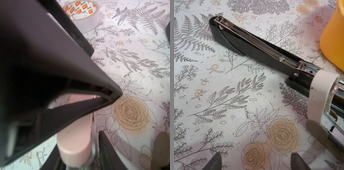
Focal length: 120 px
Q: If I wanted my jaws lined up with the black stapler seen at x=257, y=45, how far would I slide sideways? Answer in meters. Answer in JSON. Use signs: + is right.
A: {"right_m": 0.003}
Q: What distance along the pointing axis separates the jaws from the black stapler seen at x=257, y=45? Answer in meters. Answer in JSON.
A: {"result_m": 0.109}
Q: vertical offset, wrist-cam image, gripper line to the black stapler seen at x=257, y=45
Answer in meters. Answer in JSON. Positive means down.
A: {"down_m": -0.068}
